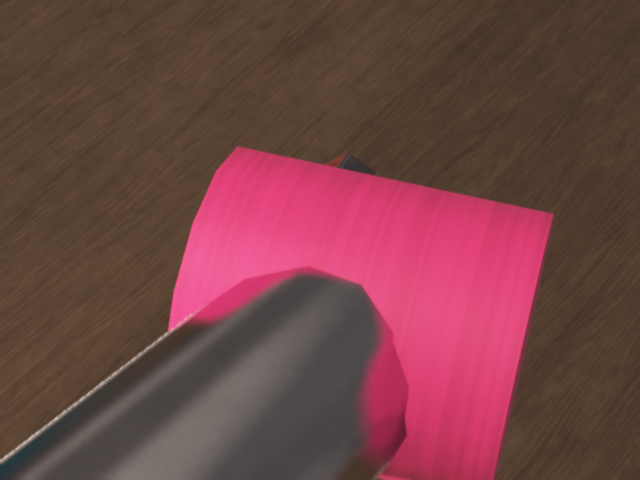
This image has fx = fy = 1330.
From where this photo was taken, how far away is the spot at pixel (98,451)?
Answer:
1.2 feet
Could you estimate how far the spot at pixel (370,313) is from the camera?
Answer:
1.4 feet
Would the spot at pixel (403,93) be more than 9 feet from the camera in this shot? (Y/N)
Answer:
N
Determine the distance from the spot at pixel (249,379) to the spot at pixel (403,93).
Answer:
6.2 feet
